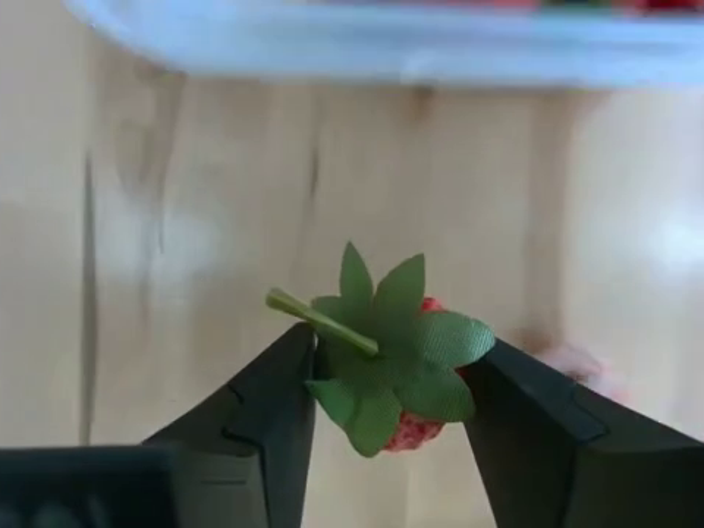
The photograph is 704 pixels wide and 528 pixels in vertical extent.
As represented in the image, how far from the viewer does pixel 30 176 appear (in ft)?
0.361

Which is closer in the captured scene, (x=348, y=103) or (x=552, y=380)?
(x=552, y=380)

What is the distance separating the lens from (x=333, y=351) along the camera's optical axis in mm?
93

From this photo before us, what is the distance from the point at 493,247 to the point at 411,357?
5.5 cm

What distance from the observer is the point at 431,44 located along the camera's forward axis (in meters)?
0.120

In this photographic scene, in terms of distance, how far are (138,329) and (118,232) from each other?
2.4cm

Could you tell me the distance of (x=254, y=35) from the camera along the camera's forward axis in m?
0.113

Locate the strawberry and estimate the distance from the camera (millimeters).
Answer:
[396, 361], 89 millimeters

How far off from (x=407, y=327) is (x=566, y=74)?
89 mm

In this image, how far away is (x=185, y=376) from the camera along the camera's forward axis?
0.391 ft

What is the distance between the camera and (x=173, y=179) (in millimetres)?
115

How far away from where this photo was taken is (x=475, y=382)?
0.091 meters

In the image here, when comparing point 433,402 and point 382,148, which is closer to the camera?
point 433,402

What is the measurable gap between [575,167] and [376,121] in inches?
2.30

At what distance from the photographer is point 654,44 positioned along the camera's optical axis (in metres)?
0.134

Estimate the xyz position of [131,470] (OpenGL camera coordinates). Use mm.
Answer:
(-16, -15, -34)

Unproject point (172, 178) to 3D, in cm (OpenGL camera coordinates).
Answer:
(-4.3, 2.1, -11.4)

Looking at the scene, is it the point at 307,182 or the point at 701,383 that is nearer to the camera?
the point at 307,182
